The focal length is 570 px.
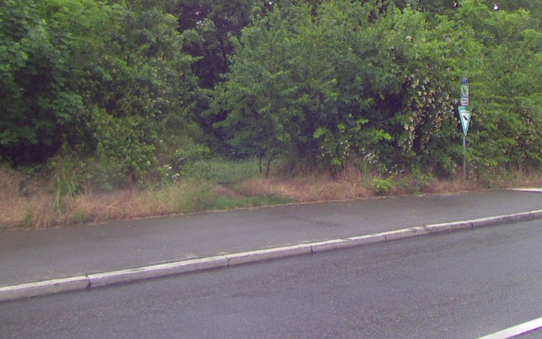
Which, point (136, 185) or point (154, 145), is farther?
point (154, 145)

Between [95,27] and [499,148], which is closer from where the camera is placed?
[95,27]

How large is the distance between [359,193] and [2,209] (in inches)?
287

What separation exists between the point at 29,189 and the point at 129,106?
104 inches

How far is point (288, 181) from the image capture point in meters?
13.4

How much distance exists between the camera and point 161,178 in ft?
37.9

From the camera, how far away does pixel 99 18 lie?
1087 cm

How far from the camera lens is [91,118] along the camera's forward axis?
11476mm

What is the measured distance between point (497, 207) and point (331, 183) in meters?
3.81

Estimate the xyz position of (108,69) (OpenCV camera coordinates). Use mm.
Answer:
(-3447, -2036, 12001)

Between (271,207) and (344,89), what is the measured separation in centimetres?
329

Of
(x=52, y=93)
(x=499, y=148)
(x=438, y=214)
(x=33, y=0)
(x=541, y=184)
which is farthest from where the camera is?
(x=499, y=148)

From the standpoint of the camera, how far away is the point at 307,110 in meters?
14.5

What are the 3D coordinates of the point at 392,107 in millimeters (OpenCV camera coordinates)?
(3029, -1475, 14178)

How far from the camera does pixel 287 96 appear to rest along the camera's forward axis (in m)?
12.9

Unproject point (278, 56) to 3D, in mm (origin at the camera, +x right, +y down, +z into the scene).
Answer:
(171, -2553, 13244)

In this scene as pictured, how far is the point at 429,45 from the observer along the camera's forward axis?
1285 cm

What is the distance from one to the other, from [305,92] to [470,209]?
5.06 metres

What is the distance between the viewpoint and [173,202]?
1102cm

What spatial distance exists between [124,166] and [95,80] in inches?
73.1

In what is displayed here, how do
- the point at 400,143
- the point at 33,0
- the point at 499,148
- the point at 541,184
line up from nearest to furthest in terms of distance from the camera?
the point at 33,0
the point at 400,143
the point at 541,184
the point at 499,148

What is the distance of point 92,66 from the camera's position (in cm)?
1179

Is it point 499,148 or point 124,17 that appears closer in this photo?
point 124,17
